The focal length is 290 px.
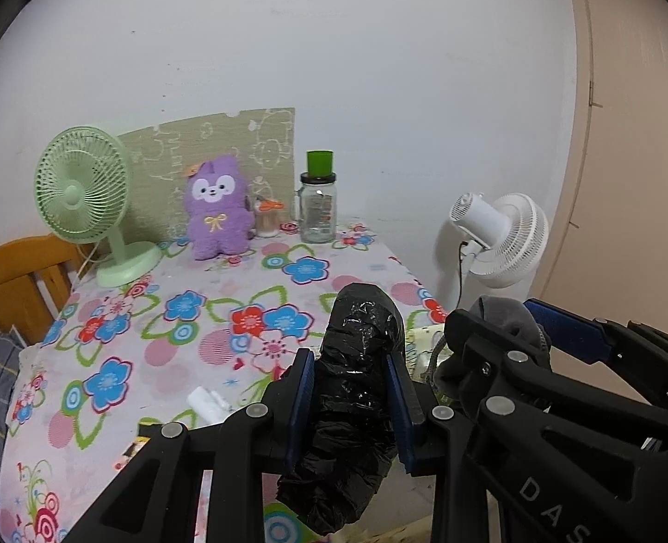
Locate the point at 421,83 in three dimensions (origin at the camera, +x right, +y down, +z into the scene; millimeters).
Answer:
(219, -490, 596)

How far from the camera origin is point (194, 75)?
459 millimetres

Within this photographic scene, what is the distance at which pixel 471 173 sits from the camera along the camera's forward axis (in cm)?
77.4

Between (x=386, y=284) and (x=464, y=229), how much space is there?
364 millimetres

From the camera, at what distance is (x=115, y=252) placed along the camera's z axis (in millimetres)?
476

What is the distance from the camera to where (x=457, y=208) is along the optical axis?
0.701 meters

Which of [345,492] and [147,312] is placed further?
[147,312]

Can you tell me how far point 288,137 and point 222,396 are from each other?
0.552 m

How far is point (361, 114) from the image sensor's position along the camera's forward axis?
613 millimetres

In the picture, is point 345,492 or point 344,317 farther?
point 344,317

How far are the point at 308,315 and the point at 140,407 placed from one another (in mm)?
261

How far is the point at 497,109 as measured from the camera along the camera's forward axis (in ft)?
2.209

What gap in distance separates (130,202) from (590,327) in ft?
2.597

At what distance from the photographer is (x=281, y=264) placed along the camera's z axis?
522 mm

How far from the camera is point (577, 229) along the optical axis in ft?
2.665

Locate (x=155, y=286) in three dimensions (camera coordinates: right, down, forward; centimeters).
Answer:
(-33.3, 2.4, 45.6)

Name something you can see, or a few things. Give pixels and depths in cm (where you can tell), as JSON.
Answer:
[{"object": "floral tablecloth", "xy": [182, 312], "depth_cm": 39.6}, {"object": "white floor fan", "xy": [501, 238], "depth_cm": 66.6}, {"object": "green desk fan", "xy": [85, 196]}, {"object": "purple plush toy", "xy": [217, 210], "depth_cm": 52.0}, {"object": "wooden chair", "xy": [15, 280]}, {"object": "black plastic-wrapped roll", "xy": [355, 405], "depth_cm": 9.9}]
